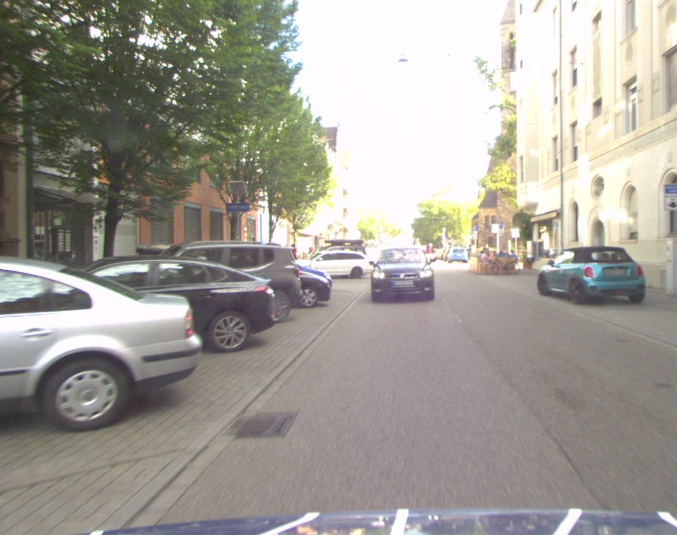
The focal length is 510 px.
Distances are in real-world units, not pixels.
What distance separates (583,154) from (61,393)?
22.8m

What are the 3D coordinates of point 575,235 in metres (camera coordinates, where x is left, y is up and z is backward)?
(-11.87, 1.57, -23.82)

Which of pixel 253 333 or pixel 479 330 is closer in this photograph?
pixel 253 333

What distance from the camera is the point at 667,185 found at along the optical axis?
48.0 ft

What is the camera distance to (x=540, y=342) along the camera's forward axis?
325 inches

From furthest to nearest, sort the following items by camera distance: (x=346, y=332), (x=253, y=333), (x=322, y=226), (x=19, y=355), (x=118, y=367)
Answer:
(x=322, y=226) > (x=346, y=332) > (x=253, y=333) > (x=118, y=367) > (x=19, y=355)

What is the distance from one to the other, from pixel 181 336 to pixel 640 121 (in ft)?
56.7

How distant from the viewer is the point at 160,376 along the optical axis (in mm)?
4825

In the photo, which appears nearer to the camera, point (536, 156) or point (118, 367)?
point (118, 367)

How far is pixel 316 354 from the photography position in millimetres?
8496

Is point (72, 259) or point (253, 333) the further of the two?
point (72, 259)

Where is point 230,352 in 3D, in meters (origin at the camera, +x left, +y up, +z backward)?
(1.66, -1.37, -8.65)

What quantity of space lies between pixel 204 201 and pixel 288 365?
2506 cm

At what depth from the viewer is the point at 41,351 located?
4466mm

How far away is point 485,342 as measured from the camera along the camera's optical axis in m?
8.57

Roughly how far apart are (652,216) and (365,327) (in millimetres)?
11128

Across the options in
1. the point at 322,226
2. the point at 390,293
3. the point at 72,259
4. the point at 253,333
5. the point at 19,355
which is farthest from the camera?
the point at 322,226

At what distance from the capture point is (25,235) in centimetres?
1733

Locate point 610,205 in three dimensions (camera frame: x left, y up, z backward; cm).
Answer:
(-1093, 246, -1897)

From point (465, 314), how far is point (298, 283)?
4.11m

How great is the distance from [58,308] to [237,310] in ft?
10.8

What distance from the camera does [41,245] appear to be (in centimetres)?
2105

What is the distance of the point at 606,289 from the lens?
1137 centimetres
